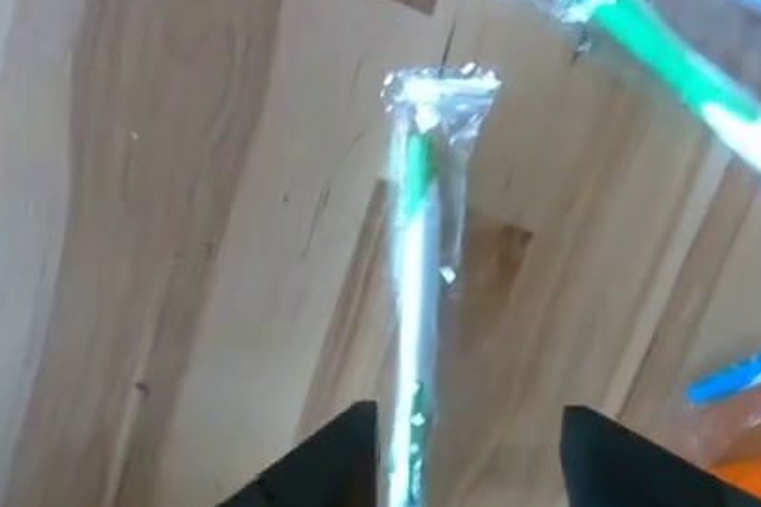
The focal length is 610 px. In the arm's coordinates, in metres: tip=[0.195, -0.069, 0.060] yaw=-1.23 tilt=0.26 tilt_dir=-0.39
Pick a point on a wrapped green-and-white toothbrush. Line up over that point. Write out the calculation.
Wrapped green-and-white toothbrush: pixel (415, 330)
Spot straight below the gripper: (421, 379)
Error right in the image ≈ -0.002 m
Error up in the image ≈ 0.012 m
Image right, in the arm's axes = (cos(yaw), sin(yaw)) = (cos(-1.23), sin(-1.23)) = (0.334, -0.942)
Image up, in the arm's axes = (-sin(yaw), cos(yaw)) = (0.942, 0.334)
Move = error right * image right + error up * image up = -0.002 * (0.334, -0.942) + 0.012 * (0.942, 0.334) = (0.011, 0.006) m
Target = tip + move = (0.195, -0.069) + (0.011, 0.006) = (0.206, -0.063) m
Distance to move = sqrt(0.011^2 + 0.006^2) = 0.013 m
Already lined up (within 0.02 m)? 0.013 < 0.02, so yes
